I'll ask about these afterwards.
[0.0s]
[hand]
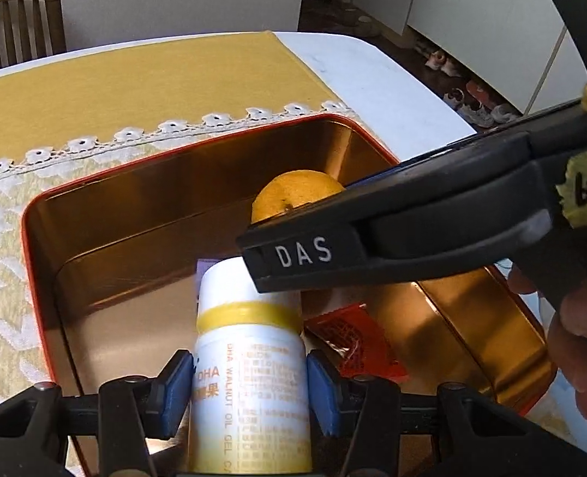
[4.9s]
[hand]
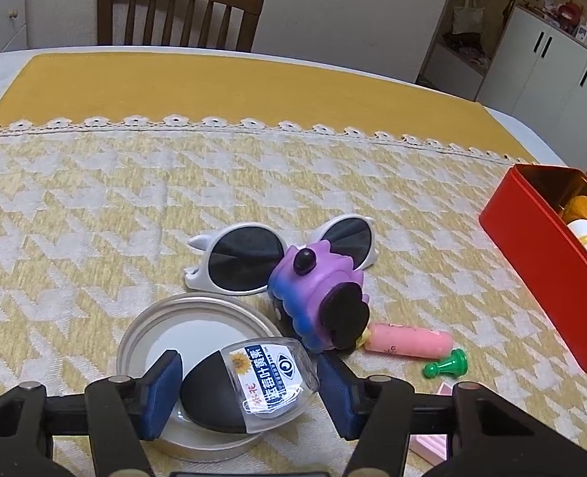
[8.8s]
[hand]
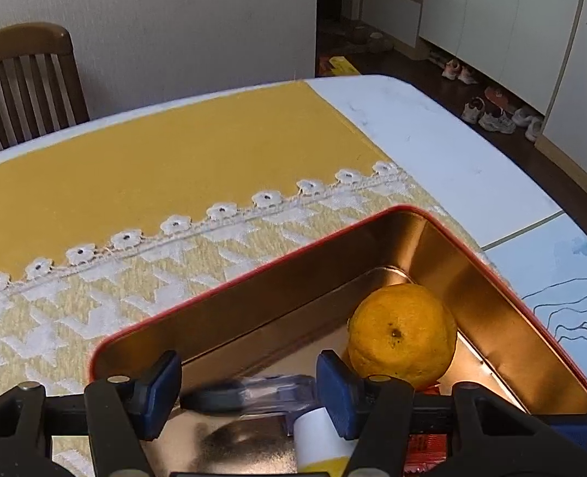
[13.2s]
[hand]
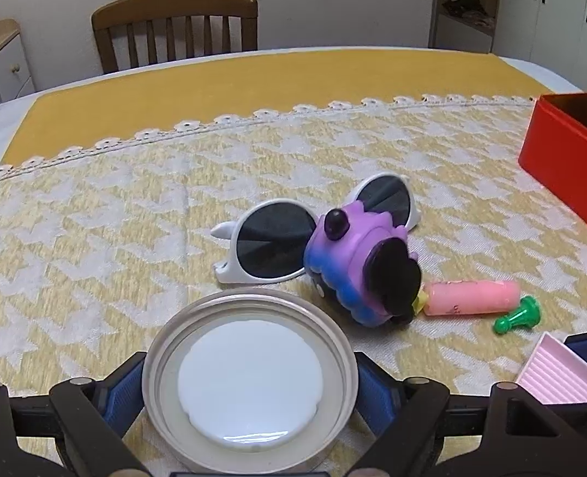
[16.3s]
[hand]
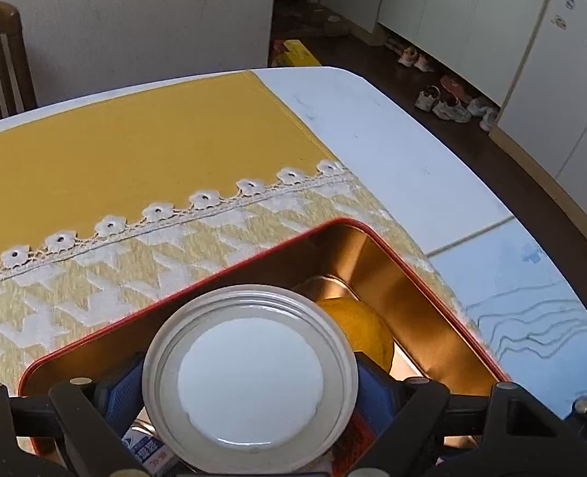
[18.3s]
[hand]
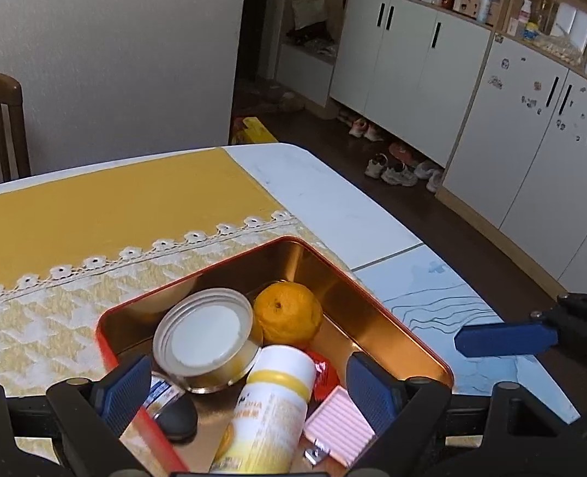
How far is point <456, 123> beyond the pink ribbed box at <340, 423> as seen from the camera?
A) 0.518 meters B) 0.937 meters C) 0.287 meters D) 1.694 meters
D) 1.694 meters

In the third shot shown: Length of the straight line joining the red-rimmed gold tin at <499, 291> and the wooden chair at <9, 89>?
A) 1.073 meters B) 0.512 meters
A) 1.073 meters

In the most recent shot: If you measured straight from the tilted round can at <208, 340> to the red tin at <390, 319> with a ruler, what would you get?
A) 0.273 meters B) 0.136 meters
B) 0.136 meters

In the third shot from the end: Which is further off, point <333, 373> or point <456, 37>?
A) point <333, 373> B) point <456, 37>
B) point <456, 37>

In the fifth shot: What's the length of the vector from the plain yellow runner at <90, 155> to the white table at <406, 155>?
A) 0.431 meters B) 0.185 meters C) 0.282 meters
C) 0.282 meters

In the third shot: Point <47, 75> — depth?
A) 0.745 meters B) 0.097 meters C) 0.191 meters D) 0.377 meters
A) 0.745 meters

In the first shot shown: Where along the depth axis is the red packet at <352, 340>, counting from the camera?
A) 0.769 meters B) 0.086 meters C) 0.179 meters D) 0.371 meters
C) 0.179 meters

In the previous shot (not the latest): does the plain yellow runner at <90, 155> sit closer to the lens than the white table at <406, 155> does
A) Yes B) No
A) Yes

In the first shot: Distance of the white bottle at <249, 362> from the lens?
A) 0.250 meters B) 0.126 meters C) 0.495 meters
B) 0.126 meters

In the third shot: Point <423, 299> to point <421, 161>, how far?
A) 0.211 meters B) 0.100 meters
A) 0.211 meters

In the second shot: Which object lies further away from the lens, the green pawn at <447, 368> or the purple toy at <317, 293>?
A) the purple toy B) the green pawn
B) the green pawn

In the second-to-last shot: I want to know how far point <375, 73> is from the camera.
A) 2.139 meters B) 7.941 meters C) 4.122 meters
A) 2.139 meters

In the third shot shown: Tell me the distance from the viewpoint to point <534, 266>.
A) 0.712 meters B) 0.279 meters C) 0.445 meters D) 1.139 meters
B) 0.279 meters

